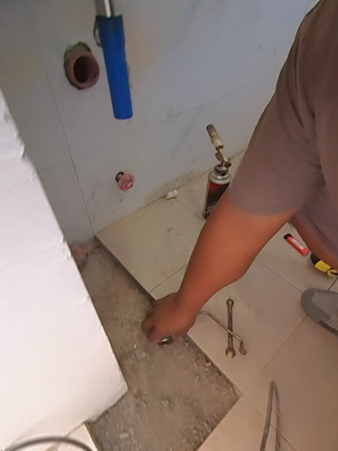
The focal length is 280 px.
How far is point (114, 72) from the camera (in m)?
0.396
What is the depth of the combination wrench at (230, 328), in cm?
64.4
